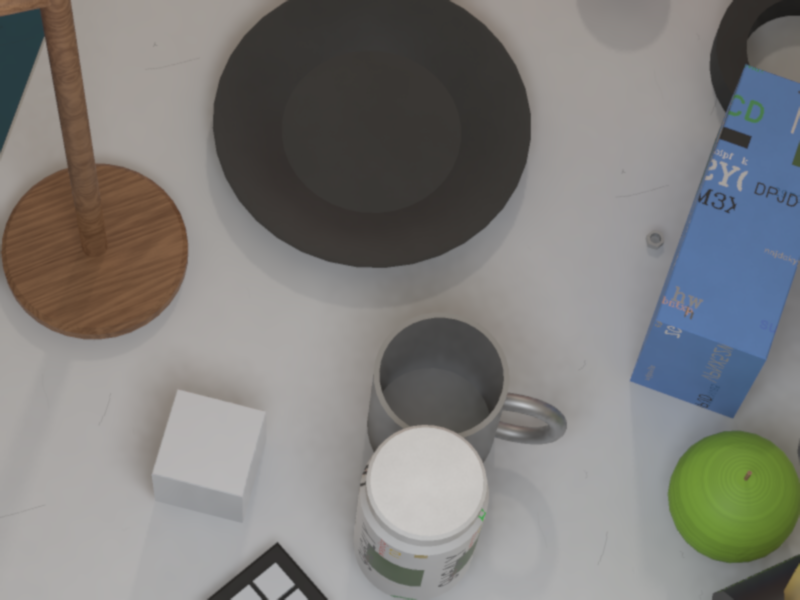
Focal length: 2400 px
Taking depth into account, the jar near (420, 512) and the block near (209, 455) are 0.5 feet apart.
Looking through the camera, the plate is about 4.7 feet away.
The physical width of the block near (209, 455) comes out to 0.2 feet.
